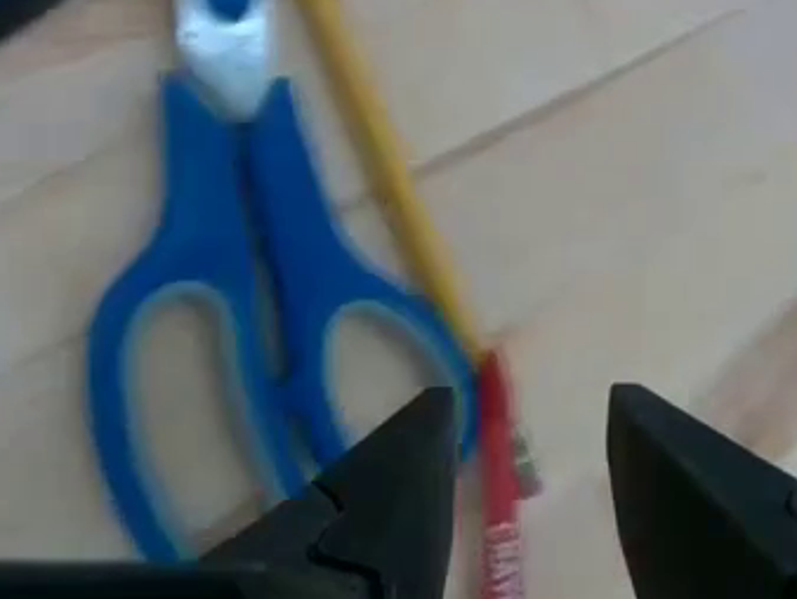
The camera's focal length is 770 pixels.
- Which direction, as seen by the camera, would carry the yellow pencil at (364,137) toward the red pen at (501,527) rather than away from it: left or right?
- Right.
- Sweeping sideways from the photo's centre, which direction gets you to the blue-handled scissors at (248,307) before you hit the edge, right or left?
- Left.
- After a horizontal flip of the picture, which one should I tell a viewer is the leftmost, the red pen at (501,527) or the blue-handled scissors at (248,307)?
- The red pen.
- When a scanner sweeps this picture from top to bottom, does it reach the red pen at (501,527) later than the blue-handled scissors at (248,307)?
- Yes.
